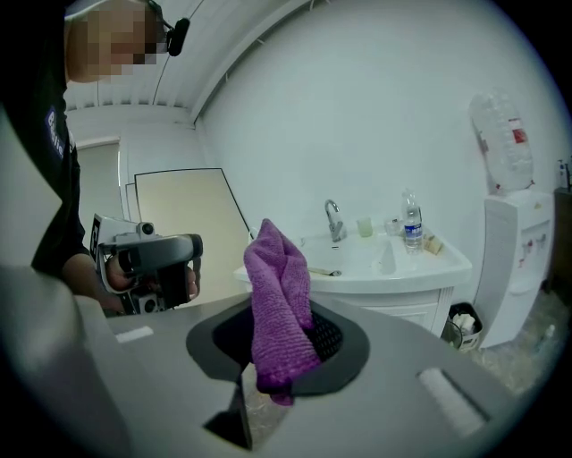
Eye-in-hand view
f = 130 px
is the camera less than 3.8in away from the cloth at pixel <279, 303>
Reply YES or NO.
YES.
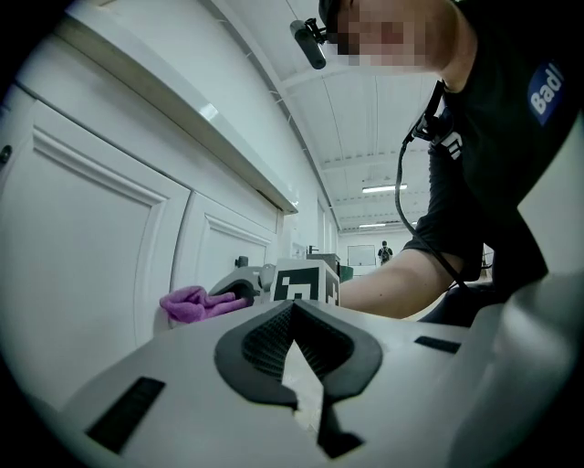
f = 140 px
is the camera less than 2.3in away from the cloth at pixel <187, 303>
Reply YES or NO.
NO.
